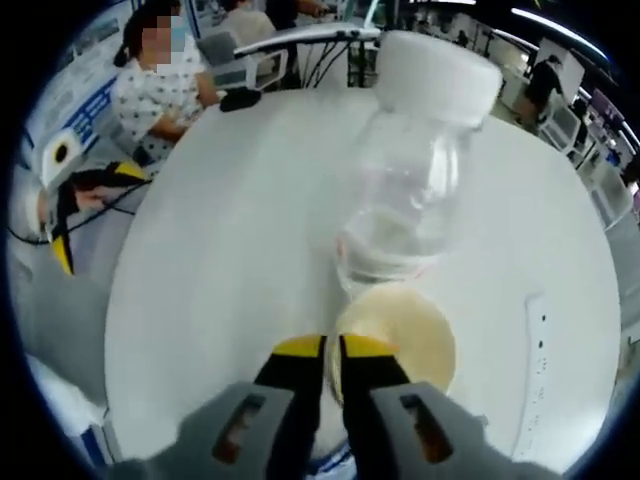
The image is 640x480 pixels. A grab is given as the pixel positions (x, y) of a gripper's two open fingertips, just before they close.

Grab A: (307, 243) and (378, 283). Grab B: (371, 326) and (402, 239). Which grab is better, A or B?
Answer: B

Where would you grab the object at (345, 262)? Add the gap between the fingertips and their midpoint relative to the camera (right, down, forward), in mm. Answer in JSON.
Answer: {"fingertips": [[356, 322], [378, 231]], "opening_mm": 52, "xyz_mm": [21, 16, 107]}

